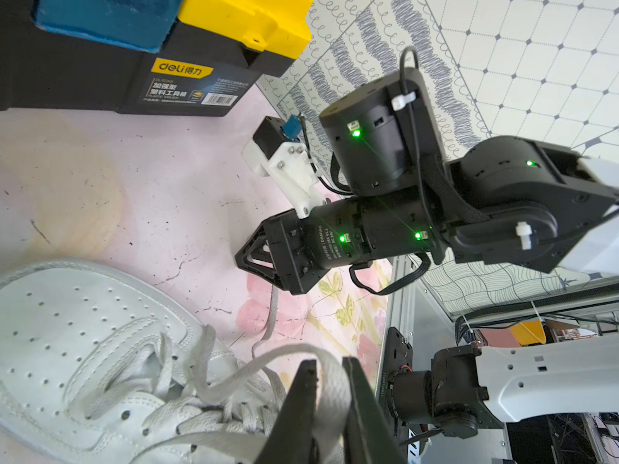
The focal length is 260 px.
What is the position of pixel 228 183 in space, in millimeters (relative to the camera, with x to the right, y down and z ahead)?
(-99, -57, 332)

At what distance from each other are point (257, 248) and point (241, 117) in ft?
0.668

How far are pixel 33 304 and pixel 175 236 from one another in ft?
0.399

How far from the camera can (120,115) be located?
268 mm

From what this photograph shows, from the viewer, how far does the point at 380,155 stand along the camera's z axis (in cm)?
16.2

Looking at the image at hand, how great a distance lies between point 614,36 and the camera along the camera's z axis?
0.300 m

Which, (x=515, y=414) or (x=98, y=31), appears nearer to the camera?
(x=98, y=31)

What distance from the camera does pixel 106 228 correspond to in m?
0.230

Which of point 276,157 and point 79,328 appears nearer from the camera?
point 79,328

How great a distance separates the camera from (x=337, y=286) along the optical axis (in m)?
0.412

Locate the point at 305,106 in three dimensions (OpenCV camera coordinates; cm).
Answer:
(-0.6, -23.3, 51.5)

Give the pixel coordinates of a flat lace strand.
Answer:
(334, 388)

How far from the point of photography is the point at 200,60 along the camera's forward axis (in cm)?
24.0

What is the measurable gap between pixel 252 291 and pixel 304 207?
12.4 cm

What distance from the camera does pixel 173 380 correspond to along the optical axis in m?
0.165

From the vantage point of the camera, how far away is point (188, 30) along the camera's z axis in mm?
192

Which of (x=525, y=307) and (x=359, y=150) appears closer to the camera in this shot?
(x=359, y=150)

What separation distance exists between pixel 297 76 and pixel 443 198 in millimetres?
425
